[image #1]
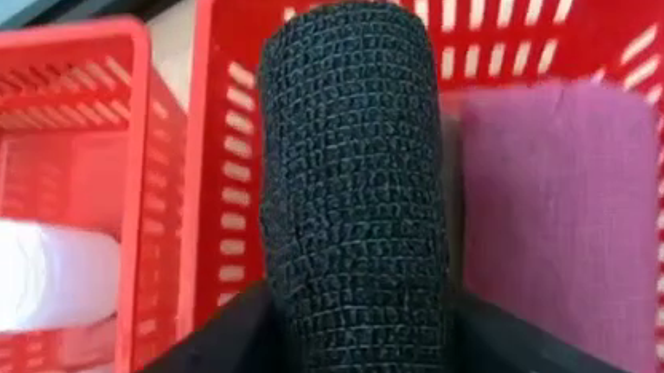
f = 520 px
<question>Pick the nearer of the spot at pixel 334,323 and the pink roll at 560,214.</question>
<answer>The spot at pixel 334,323.</answer>
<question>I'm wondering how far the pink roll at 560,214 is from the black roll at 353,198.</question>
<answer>Somewhere around 48 millimeters.</answer>
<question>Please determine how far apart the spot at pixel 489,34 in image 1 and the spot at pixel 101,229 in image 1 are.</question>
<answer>roughly 146 millimeters</answer>
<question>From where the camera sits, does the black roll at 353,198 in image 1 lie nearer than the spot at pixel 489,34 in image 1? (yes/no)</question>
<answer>yes</answer>
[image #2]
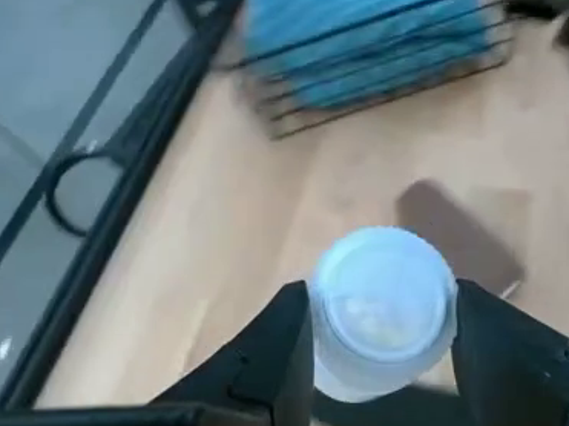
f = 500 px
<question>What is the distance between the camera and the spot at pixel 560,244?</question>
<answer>Depth: 351 millimeters.</answer>
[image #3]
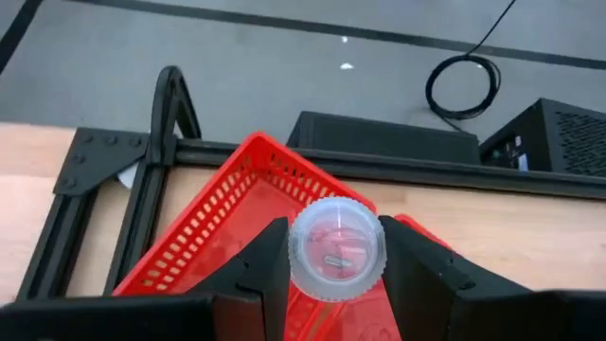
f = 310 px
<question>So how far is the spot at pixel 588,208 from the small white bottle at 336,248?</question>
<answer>roughly 349 millimeters</answer>
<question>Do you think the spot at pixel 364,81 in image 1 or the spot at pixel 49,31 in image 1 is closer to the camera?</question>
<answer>Should be the spot at pixel 364,81 in image 1.</answer>
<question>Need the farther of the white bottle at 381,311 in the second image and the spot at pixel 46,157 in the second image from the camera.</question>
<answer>The spot at pixel 46,157 in the second image is further.</answer>
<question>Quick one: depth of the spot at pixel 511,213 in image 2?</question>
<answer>I'd estimate 375 millimeters.</answer>
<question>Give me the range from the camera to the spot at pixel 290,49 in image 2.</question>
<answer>Depth: 430 millimeters.</answer>
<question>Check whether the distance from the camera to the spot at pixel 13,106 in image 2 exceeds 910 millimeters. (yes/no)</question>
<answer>yes</answer>
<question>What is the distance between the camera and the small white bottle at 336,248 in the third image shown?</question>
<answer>The camera is 99 millimeters from the small white bottle at 336,248 in the third image shown.</answer>
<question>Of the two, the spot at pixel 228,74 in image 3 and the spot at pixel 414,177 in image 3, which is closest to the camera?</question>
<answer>The spot at pixel 414,177 in image 3 is nearer the lens.</answer>
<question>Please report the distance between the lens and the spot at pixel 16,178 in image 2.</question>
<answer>About 1802 millimeters.</answer>
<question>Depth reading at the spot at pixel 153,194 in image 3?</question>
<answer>250 millimeters from the camera.</answer>
